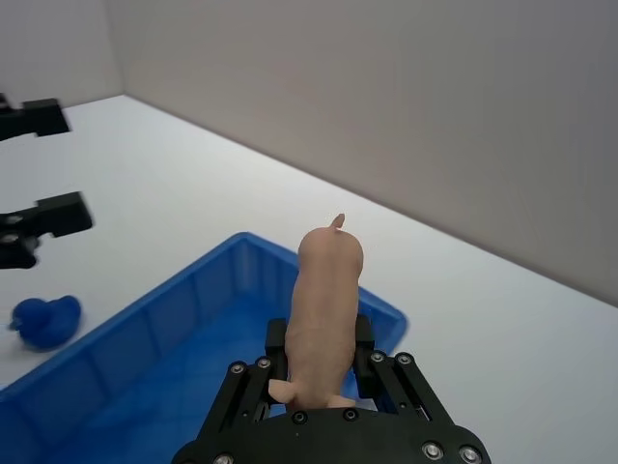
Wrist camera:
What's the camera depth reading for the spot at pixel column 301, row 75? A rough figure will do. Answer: 0.54 m.
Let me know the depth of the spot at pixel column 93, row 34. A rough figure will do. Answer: 0.72 m.
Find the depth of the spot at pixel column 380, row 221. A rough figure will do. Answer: 0.52 m.
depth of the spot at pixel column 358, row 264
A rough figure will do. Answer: 0.16 m.
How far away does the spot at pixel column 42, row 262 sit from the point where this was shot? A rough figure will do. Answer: 0.42 m.
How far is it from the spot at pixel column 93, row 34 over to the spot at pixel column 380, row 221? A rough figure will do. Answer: 0.66 m.
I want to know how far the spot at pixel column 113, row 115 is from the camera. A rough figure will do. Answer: 0.73 m.
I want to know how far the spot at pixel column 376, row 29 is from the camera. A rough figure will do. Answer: 0.45 m.
